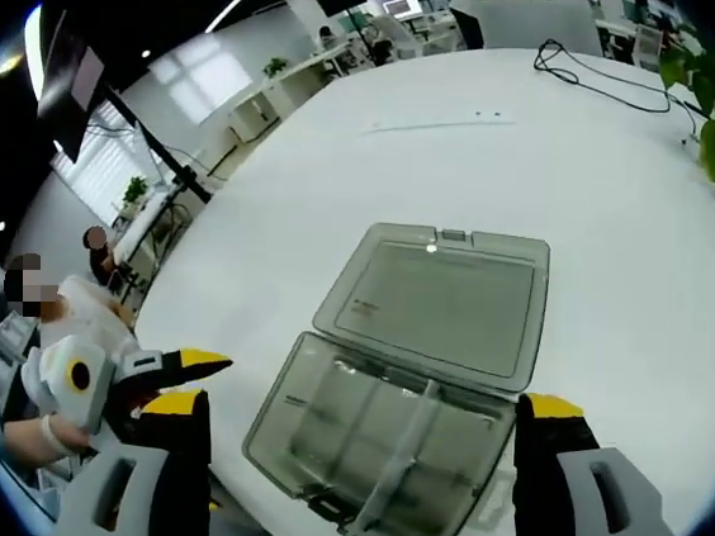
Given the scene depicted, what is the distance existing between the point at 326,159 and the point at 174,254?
479 millimetres

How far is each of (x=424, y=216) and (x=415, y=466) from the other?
0.237m

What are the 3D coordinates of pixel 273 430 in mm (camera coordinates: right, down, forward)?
(-68, 127, 177)

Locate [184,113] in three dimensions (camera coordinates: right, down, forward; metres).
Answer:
(-2.953, -2.658, 3.298)

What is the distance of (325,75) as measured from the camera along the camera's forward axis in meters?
3.279

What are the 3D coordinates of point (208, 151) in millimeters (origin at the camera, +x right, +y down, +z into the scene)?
(-2625, -2070, 3882)

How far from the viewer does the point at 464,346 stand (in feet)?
0.522

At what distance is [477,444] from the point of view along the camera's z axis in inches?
5.39

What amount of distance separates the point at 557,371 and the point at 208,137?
513.5cm

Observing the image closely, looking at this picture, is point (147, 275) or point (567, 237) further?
point (147, 275)

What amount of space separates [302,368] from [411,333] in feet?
0.292

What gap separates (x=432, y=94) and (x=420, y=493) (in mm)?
634

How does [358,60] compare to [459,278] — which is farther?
[358,60]

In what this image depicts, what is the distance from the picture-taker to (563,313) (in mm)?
158

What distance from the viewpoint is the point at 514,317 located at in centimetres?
15.5

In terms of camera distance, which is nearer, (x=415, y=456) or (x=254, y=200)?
(x=415, y=456)

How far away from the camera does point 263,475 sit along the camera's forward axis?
0.180 metres

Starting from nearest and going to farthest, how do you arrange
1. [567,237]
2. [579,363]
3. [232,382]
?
[579,363], [567,237], [232,382]

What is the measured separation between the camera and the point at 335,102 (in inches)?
28.02

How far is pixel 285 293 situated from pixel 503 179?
28.2 centimetres

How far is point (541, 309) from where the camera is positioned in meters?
0.142

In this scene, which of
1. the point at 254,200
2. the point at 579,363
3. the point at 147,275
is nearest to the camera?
the point at 579,363

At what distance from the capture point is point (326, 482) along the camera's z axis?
15.9 centimetres
